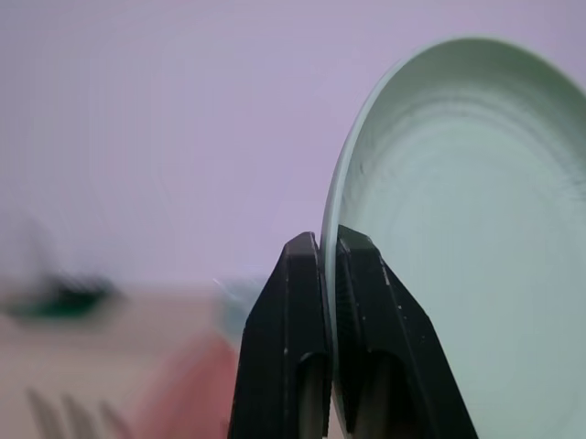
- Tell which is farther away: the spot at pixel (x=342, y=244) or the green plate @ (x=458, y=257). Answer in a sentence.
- In terms of distance to the camera, between the spot at pixel (x=342, y=244) and the green plate @ (x=458, y=257) the larger belongs to the green plate @ (x=458, y=257).
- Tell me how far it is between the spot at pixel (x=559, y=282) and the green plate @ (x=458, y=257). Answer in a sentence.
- The real-world distance between the spot at pixel (x=559, y=282) and the green plate @ (x=458, y=257) is approximately 5.6 cm.
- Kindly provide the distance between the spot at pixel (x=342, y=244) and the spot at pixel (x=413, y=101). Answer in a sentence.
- The spot at pixel (x=342, y=244) and the spot at pixel (x=413, y=101) sit about 7.7 cm from each other.
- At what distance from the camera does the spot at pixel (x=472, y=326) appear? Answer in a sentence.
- The depth of the spot at pixel (x=472, y=326) is 12.9 cm.
